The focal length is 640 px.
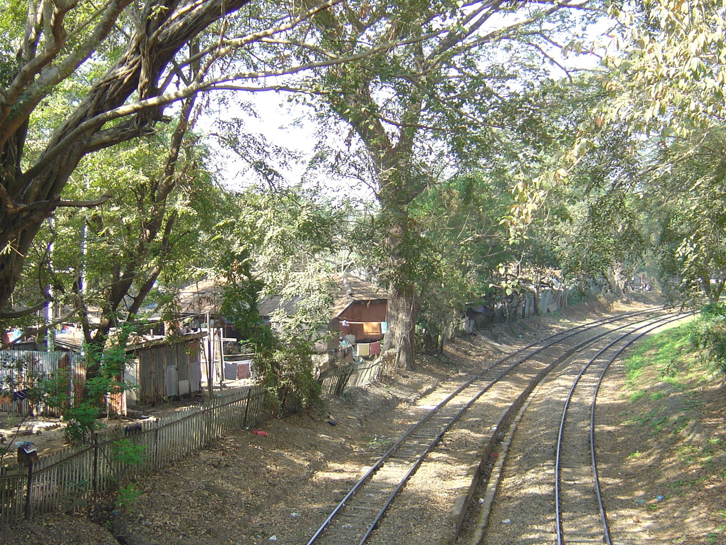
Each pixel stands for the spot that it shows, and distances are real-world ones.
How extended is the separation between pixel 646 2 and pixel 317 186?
11962mm

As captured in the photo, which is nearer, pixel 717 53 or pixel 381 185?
pixel 717 53

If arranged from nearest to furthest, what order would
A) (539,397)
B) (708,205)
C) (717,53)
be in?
1. (717,53)
2. (708,205)
3. (539,397)

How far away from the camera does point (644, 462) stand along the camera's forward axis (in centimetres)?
1406

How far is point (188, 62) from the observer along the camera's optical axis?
29.5ft

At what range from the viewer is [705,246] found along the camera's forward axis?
1339 cm

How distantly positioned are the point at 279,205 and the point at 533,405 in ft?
35.6

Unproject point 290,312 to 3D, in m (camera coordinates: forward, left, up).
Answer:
(26.92, 3.08, -1.71)

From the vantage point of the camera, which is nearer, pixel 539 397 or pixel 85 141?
pixel 85 141

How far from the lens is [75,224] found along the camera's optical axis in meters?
13.4

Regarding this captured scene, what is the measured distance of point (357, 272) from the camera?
3223 cm

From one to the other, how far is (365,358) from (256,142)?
1453 cm

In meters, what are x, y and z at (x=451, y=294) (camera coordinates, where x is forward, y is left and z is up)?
(26.72, -3.67, -0.92)

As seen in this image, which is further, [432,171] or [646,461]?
[432,171]

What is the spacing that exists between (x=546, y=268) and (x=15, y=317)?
109ft

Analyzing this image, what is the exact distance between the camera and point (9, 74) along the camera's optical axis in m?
8.72

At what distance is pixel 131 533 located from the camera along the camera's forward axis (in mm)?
9270

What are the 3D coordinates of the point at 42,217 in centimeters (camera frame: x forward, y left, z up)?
(838, 432, 74)

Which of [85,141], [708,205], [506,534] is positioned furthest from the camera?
[708,205]

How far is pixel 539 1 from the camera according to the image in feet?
51.4

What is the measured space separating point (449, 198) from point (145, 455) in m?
17.0

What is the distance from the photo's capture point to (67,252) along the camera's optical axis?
13073 millimetres

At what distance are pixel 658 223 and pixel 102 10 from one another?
24530mm
